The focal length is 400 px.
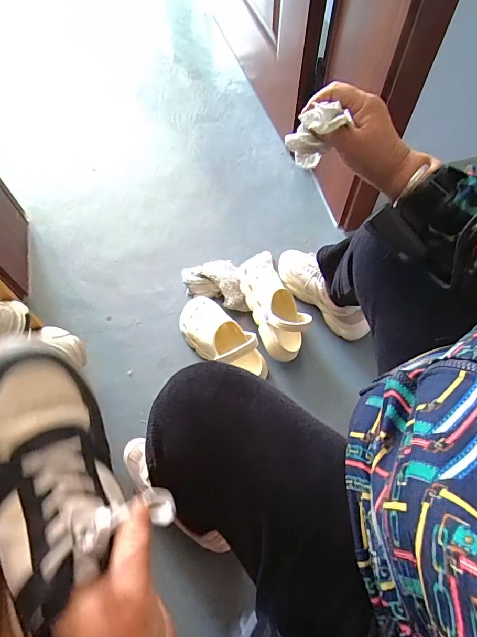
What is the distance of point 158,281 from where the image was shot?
98.4cm

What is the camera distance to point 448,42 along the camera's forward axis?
0.654 meters

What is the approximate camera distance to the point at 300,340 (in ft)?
2.838

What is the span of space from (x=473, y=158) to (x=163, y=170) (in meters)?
0.790

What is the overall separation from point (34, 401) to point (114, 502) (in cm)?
9.3

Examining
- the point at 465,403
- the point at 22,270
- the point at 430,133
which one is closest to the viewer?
the point at 465,403

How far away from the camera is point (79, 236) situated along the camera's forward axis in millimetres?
1066

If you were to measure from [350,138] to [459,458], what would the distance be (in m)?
0.335

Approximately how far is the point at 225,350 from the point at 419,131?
611 millimetres

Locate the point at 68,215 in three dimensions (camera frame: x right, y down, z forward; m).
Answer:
(-0.468, -0.283, 1.109)

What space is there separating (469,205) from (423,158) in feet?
0.231

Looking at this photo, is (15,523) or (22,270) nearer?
(15,523)

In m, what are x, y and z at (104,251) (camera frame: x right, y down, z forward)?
(-0.348, -0.174, 1.040)

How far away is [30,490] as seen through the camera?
269 mm

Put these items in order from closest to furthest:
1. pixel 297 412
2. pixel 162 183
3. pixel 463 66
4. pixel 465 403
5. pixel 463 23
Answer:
pixel 465 403
pixel 297 412
pixel 463 23
pixel 463 66
pixel 162 183

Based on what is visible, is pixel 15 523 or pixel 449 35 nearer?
pixel 15 523

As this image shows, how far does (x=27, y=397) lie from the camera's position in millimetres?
282

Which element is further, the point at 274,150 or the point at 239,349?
the point at 274,150

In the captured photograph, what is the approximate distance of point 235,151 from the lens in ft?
3.909

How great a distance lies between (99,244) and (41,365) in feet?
2.684

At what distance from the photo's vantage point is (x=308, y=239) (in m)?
1.080

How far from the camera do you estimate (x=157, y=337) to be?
0.926 metres

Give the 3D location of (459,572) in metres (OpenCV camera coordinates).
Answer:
(0.091, 0.104, 0.165)
